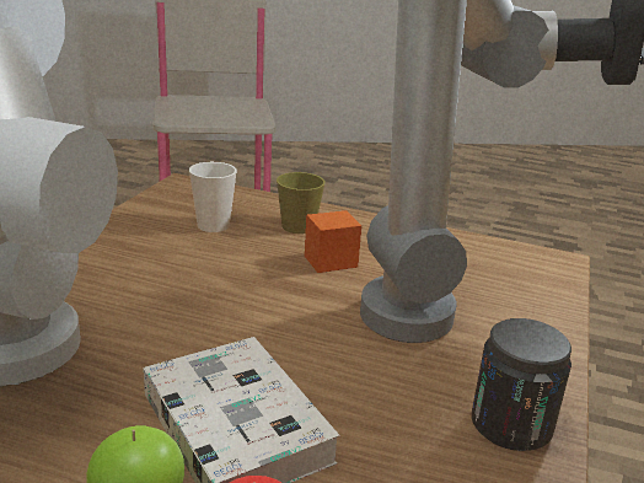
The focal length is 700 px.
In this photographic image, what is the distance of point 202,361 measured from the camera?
75.2cm

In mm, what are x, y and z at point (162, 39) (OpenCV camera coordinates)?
(-612, -780, 2736)

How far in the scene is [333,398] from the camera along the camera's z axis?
0.763 m

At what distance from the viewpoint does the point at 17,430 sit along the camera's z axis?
2.292 ft

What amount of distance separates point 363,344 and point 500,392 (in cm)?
22.2

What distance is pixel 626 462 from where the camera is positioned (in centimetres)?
173.4

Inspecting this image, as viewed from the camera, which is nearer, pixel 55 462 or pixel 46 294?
pixel 55 462

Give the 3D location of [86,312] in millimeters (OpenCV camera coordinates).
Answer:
(-292, 89, 891)

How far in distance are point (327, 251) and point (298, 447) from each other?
0.404 metres

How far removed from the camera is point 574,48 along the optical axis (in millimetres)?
849

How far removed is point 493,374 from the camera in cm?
67.9

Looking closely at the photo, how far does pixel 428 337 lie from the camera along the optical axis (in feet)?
2.830

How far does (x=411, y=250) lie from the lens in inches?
31.87

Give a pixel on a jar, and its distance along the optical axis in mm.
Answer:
[521,384], 660 mm

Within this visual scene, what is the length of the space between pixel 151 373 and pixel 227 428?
0.388ft

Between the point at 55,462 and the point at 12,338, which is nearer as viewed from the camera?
the point at 55,462

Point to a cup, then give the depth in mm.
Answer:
[213, 194], 1081 mm

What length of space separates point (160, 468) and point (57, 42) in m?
0.416

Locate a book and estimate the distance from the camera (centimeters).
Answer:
(239, 417), 67.6 centimeters
